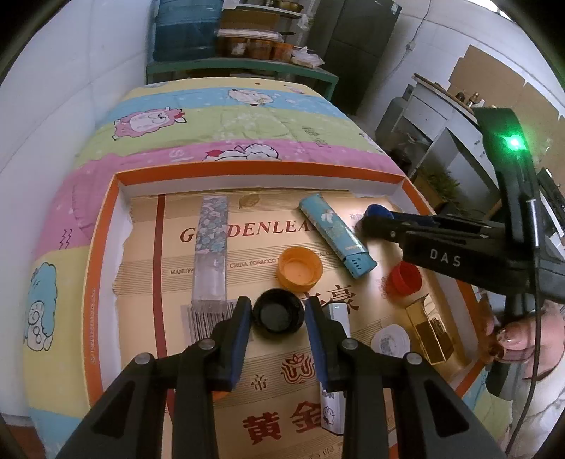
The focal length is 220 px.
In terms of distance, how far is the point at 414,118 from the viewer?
3.213 feet

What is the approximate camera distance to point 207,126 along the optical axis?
0.810ft

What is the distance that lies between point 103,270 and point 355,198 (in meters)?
0.233

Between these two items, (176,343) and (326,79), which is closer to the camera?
(176,343)

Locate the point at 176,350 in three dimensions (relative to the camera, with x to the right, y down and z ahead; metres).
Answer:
(-0.060, 0.060, 0.104)

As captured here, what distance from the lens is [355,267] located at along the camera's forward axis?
15.4 cm

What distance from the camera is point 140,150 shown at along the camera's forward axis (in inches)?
7.75

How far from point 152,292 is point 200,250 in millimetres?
43

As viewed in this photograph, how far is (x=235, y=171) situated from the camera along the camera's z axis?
0.548ft

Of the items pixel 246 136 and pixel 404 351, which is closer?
pixel 404 351

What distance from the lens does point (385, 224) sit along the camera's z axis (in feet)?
0.535

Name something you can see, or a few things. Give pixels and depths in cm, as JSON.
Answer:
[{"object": "blue lighter", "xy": [337, 236], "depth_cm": 16.6}, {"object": "orange cap", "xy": [300, 269], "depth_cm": 14.5}, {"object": "gold box", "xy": [429, 330], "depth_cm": 13.4}, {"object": "red cap", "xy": [403, 278], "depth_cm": 16.4}, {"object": "striped cartoon bedspread", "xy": [226, 124], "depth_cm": 25.8}, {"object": "black cap", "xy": [278, 315], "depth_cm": 12.5}]

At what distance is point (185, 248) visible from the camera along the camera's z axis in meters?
0.142

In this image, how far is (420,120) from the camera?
3.107 ft

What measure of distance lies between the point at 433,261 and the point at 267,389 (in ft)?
0.388

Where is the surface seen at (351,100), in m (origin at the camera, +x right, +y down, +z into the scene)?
(0.709, -1.455, 1.721)

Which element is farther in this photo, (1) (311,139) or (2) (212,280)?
(1) (311,139)

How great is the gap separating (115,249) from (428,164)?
1464mm
